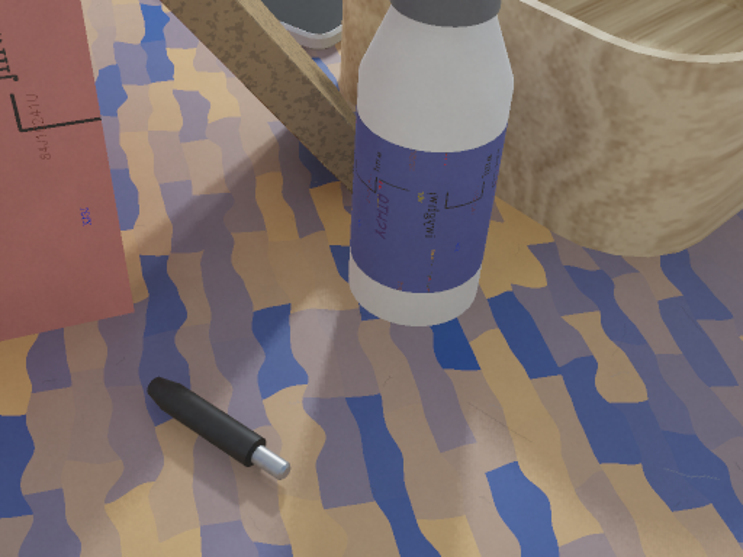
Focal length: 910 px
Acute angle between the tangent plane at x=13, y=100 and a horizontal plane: 90 deg
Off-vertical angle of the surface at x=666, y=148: 0 deg
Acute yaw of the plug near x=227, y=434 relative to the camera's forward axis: 57 deg
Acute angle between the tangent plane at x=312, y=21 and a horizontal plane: 0 deg
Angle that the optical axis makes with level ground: 43 deg
